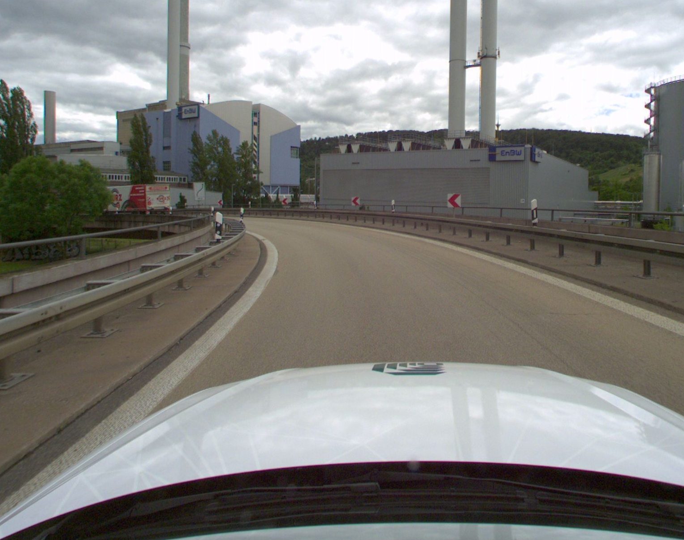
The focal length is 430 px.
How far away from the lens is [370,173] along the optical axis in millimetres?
69293

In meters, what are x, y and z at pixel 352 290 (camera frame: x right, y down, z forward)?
(0.21, 0.33, 7.61)

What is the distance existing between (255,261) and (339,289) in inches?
190

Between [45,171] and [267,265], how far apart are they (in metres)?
32.7

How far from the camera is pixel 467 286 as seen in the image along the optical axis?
720 cm

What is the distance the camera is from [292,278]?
9238 mm

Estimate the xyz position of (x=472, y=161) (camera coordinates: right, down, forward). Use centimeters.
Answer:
(1859, -1497, 5840)

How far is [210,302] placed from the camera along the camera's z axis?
7129mm

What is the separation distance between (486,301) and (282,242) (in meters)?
12.7

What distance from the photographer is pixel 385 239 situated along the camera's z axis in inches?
642

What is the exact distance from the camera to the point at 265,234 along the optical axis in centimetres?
2290

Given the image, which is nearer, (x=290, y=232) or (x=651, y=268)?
(x=651, y=268)

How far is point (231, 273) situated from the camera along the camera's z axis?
9.90 meters

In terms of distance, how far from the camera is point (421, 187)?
6402cm

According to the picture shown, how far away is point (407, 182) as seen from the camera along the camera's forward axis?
6534 cm

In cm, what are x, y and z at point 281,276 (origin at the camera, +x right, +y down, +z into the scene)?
(-123, 10, 966)

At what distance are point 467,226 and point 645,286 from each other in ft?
26.4

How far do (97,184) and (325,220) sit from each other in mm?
20731

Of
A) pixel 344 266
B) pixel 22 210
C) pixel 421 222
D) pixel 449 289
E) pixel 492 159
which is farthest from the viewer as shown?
pixel 492 159

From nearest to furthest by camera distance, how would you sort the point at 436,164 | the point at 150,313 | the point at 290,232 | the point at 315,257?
the point at 150,313 < the point at 315,257 < the point at 290,232 < the point at 436,164

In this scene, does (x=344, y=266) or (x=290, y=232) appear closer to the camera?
(x=344, y=266)

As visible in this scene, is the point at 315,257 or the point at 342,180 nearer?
the point at 315,257

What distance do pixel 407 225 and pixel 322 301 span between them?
15.8 meters
